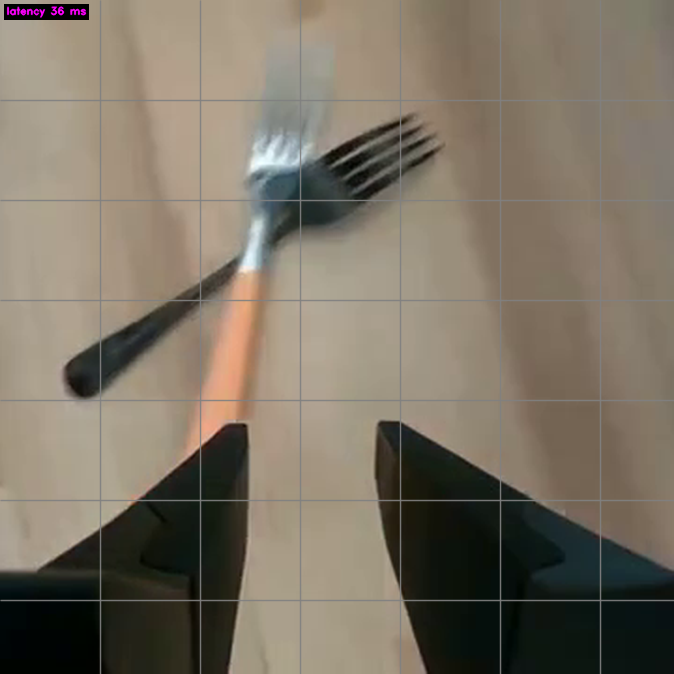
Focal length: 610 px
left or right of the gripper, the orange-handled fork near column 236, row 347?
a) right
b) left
b)

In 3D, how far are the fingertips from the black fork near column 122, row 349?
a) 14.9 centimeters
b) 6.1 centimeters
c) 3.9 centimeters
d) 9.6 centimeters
a)

